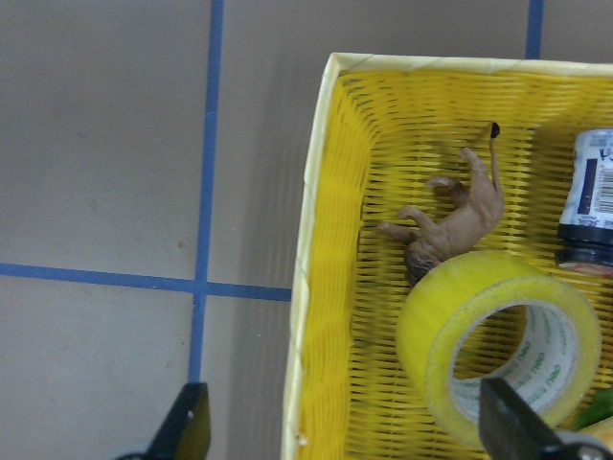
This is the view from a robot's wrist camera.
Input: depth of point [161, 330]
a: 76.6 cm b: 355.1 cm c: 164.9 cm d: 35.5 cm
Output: d
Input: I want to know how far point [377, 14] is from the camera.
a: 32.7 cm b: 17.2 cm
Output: a
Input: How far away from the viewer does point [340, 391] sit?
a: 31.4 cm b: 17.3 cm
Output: a
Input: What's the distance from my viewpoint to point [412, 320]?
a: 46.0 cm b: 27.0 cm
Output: b
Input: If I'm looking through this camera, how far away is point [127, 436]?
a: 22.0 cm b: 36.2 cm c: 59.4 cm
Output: b
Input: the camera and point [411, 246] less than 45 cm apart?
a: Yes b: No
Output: a
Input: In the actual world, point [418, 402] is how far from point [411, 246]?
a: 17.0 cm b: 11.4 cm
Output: b
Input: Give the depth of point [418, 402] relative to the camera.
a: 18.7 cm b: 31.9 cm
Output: b
